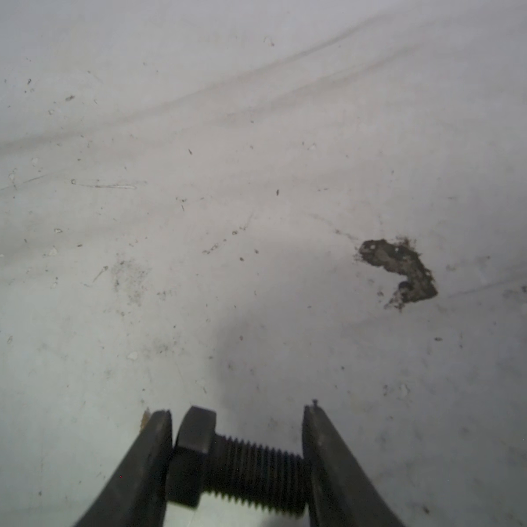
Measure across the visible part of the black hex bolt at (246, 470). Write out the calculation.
Real size ≈ 3.7 cm
Edge pixels: (174, 451), (306, 487)
Size in the image = √((306 - 174)² + (487 - 451)²) = 137 px
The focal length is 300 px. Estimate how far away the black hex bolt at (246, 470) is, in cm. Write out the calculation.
Depth = focal length × real size / size in the image = 300 × 3.7 / 137 = 8.1 cm
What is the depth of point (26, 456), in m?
0.135
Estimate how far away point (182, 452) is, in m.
0.082
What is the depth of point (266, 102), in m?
0.150
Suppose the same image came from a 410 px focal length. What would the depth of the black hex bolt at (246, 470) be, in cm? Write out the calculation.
Depth = focal length × real size / size in the image = 410 × 3.7 / 137 = 11.1 cm
